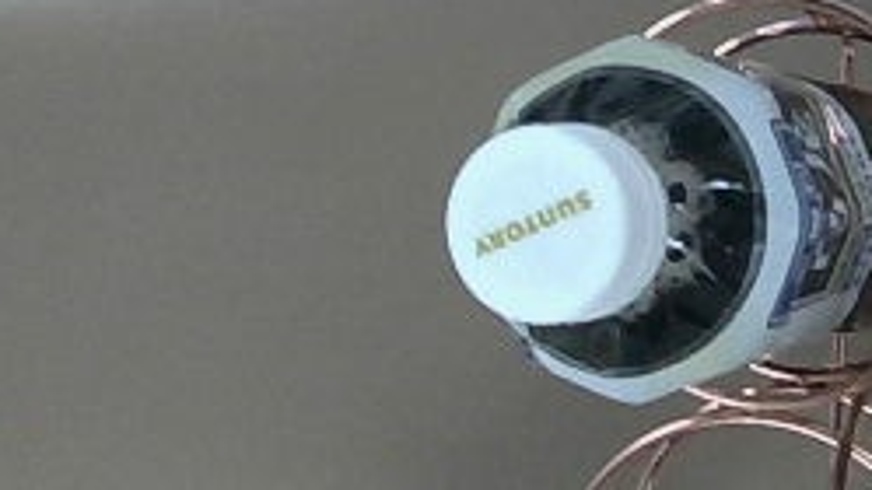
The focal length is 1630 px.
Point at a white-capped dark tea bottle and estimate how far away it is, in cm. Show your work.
Position in the image: (698, 250)
Edges: (638, 40), (753, 363)
Span in the image = √((753 - 638)² + (363 - 40)²) = 343 px
True span ≈ 7.2 cm
Distance = focal length · true span / span in the image = 1630 · 7.2 / 343 = 34.2 cm
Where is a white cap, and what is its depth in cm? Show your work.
Position in the image: (558, 215)
Edges: (446, 224), (667, 224)
Span in the image = 667 - 446 = 221 px
True span ≈ 4.2 cm
Distance = focal length · true span / span in the image = 1630 · 4.2 / 221 = 31.0 cm
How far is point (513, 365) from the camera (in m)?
0.527
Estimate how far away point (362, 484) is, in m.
0.532
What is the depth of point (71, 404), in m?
0.547
